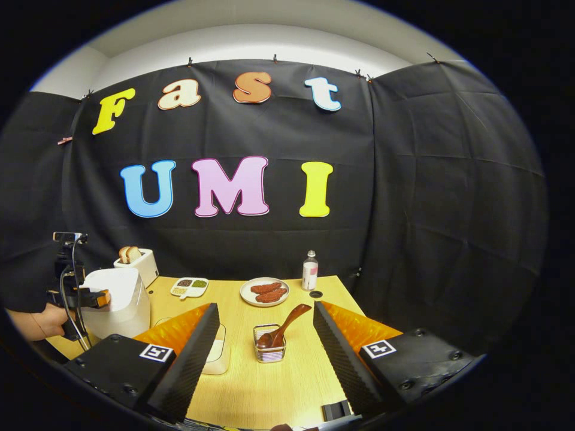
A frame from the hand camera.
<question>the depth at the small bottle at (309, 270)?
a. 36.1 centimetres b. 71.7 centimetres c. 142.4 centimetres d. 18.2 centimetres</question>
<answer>b</answer>
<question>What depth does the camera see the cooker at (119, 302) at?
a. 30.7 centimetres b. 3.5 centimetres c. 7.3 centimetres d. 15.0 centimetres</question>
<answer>a</answer>
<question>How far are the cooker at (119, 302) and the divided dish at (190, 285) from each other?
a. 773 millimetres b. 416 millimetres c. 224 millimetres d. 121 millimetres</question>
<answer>b</answer>
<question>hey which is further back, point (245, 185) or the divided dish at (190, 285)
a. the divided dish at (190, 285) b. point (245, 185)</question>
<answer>b</answer>
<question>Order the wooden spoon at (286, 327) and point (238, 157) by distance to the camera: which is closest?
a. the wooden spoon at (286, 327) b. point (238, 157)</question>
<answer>a</answer>
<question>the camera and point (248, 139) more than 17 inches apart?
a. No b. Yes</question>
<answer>b</answer>
